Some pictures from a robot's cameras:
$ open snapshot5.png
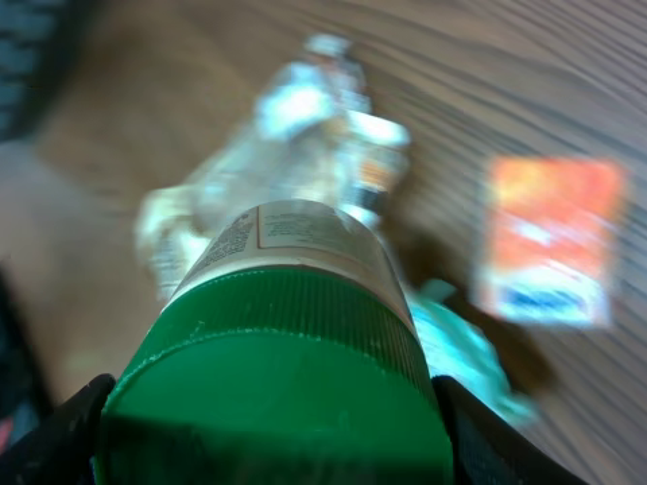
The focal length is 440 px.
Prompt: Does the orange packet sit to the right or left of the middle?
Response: right

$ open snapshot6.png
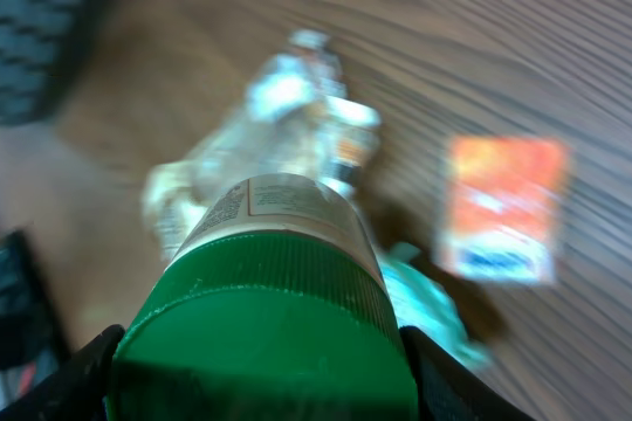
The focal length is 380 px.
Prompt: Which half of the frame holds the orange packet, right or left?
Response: right

